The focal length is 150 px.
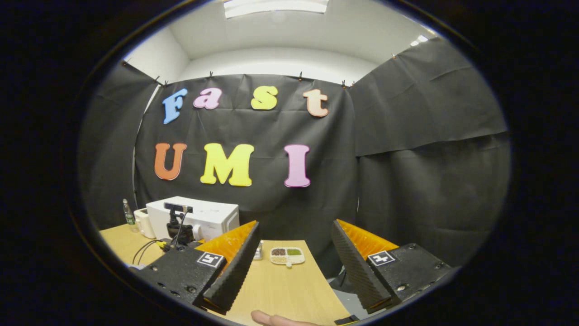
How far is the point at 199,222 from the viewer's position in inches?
17.28

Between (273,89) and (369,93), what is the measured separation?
0.727m

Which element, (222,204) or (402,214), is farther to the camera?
(222,204)

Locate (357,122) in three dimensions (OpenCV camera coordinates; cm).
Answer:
(50.2, -37.5, 96.9)

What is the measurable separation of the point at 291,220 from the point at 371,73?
4.474ft

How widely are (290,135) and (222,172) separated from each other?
52.7cm

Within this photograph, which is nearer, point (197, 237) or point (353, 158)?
point (197, 237)

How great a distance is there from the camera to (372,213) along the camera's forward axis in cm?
75.4

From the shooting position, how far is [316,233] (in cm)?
89.3

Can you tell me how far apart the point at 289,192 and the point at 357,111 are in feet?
2.786

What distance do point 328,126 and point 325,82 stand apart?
532mm

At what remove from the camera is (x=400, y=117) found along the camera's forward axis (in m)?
0.601

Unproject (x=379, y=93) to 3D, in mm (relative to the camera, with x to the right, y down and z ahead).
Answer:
(604, -562, 729)

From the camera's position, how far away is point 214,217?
493 mm

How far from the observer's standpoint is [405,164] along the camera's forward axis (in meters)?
0.571

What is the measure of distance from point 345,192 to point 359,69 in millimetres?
1536

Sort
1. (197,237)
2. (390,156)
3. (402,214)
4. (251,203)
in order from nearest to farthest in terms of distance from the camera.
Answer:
(197,237) → (402,214) → (390,156) → (251,203)

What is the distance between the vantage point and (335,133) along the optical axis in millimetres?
979

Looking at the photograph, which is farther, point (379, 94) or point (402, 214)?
point (379, 94)

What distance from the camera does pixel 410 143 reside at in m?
0.549

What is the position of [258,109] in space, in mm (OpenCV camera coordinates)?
(-225, -457, 938)

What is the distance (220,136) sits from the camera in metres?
0.886

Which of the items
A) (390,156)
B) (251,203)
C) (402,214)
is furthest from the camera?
(251,203)
